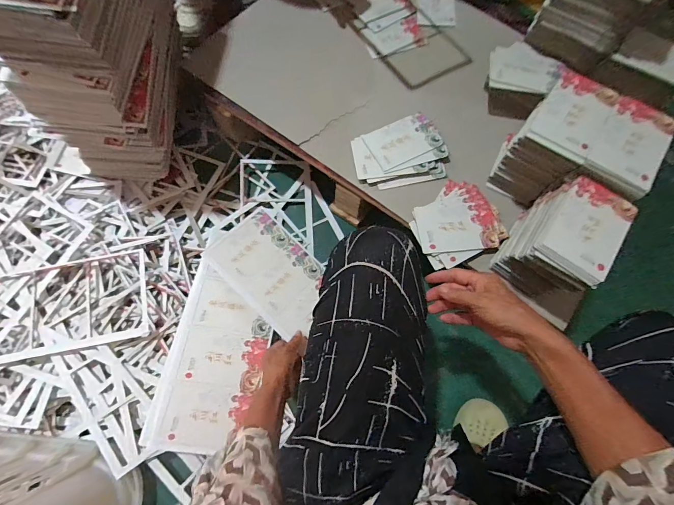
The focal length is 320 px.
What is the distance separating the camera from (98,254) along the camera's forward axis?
0.626 m

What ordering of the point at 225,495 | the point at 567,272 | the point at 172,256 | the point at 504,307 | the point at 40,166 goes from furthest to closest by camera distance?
1. the point at 40,166
2. the point at 172,256
3. the point at 567,272
4. the point at 504,307
5. the point at 225,495

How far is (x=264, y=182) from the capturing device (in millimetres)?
764

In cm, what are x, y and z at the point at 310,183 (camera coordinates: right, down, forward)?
(-6.4, -16.5, 76.1)

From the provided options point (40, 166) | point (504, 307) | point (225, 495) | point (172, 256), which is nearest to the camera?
point (225, 495)

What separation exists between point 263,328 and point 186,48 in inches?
28.53

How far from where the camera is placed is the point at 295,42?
73.4 centimetres

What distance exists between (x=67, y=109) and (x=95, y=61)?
0.129 meters

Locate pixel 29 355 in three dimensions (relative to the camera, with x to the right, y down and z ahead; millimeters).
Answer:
(-545, 182, 566)

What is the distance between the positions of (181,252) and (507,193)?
0.657 metres

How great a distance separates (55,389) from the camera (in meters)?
0.568

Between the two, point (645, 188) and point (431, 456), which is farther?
point (645, 188)

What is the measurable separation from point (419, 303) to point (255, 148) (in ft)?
1.950

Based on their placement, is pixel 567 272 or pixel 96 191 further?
pixel 96 191

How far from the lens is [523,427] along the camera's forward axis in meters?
0.397

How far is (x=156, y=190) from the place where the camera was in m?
0.751

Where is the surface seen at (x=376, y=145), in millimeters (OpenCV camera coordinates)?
(77, -207, 618)

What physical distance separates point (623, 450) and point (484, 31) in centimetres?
78.4

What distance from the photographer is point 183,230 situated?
708 mm

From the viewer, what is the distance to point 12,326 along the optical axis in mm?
576

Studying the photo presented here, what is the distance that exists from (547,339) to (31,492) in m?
0.697

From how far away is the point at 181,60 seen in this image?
0.781 meters

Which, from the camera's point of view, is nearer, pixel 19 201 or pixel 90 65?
pixel 90 65
